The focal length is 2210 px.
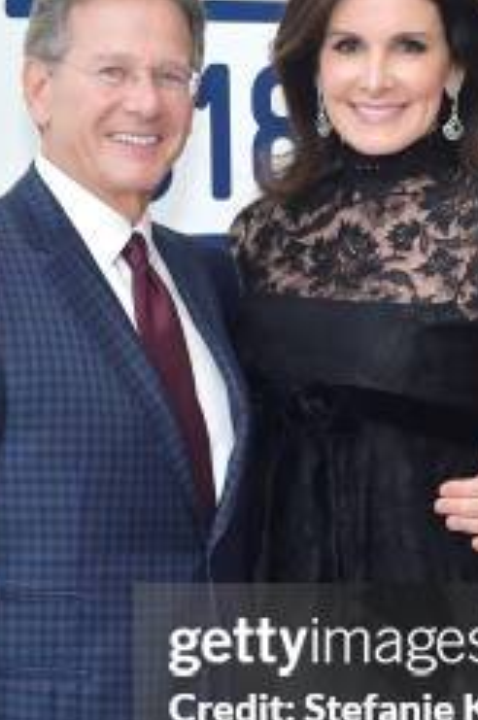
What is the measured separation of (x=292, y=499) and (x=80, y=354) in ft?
1.20

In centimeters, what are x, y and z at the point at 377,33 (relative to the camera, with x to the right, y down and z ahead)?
(16, -37, 253)

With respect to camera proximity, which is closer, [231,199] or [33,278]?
[33,278]

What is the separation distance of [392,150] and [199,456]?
44 centimetres

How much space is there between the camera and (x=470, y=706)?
256 centimetres

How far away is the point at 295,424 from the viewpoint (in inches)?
100.0

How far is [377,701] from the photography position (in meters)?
2.55

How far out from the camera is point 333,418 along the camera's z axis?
2518 mm

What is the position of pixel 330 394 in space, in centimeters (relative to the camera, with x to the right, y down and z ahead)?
(10, 4, 251)

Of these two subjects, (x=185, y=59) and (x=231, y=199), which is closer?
(x=185, y=59)

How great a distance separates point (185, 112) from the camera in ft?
7.96

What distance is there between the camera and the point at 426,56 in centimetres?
255

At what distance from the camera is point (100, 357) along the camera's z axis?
2.31 meters

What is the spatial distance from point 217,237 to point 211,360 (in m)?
0.78

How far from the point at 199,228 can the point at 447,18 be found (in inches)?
30.9

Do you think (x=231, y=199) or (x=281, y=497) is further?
(x=231, y=199)

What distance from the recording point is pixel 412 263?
99.2 inches

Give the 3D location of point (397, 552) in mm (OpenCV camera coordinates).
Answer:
(181, 220, 2524)

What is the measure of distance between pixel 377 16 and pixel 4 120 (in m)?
0.75

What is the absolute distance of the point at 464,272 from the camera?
8.22ft

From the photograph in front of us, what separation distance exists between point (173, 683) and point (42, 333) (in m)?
0.41
